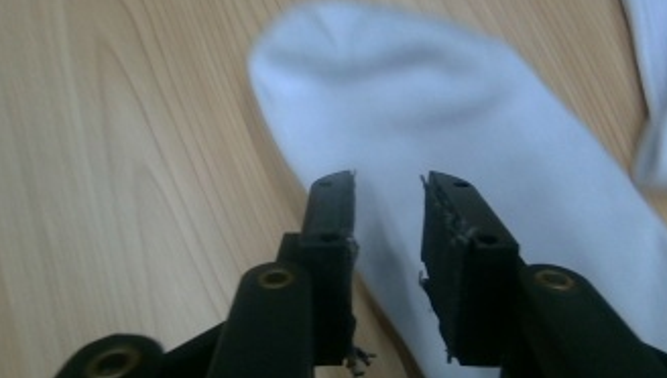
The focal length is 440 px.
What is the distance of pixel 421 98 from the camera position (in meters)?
0.136

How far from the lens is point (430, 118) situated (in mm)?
135

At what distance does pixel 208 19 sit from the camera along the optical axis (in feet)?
0.513

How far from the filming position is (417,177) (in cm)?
12.7

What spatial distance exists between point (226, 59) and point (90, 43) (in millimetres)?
47

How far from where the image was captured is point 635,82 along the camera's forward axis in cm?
15.3

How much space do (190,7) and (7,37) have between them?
0.062 meters

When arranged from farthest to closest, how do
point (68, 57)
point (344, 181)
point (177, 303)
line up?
point (68, 57) → point (177, 303) → point (344, 181)

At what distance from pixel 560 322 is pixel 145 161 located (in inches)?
4.94

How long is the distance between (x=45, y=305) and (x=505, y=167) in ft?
0.460

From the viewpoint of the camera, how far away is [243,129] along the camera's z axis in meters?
0.145

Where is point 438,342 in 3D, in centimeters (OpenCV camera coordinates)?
(2.7, 4.0, 11.3)

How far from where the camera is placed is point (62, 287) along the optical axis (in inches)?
5.16

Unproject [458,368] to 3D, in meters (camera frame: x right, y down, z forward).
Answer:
(0.030, 0.043, 0.104)

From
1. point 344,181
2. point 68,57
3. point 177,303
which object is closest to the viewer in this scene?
point 344,181

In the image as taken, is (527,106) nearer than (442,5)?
Yes

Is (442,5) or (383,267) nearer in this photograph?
(383,267)

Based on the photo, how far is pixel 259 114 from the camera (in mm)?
147

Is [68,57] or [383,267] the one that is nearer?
[383,267]

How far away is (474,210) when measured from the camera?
0.083m

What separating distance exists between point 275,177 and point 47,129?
2.98 inches

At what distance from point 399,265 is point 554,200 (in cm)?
4.9

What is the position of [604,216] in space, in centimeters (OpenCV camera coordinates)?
(7.6, 0.8, 12.1)
